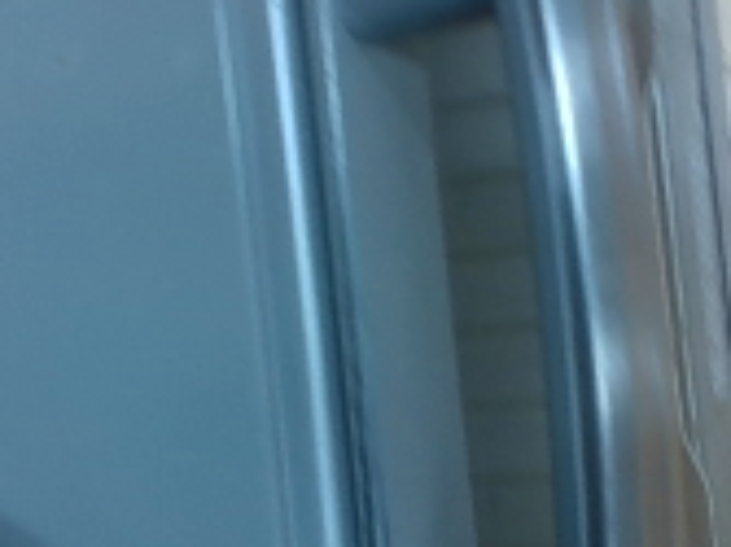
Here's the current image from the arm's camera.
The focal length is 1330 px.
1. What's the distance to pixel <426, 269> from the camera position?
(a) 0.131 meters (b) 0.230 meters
(b)
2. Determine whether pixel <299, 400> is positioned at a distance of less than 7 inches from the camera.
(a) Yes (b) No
(b)
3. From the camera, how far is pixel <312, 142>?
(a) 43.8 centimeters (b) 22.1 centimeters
(b)
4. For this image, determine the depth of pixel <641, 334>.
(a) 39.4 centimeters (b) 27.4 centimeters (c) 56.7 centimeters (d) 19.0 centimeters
(d)
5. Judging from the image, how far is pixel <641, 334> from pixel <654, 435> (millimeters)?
14 millimeters
